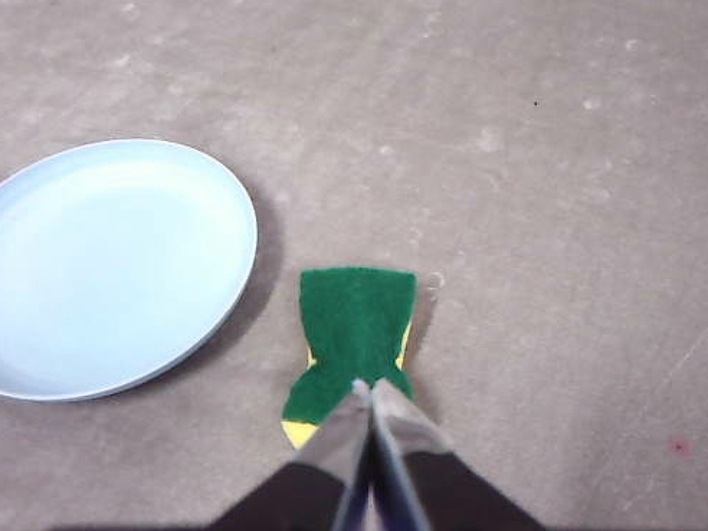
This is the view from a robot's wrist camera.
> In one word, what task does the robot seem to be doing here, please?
Grasping
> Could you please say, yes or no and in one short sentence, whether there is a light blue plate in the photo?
Yes, there is a light blue plate in the photo.
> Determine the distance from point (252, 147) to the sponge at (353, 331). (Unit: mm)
202 mm
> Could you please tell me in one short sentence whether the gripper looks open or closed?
The gripper looks closed, with its fingertips together.
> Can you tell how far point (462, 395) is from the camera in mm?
358 mm
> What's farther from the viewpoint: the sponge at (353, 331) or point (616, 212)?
Point (616, 212)
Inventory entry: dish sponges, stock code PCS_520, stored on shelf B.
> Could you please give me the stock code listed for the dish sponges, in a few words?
PCS_520
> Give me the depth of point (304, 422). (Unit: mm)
326 mm
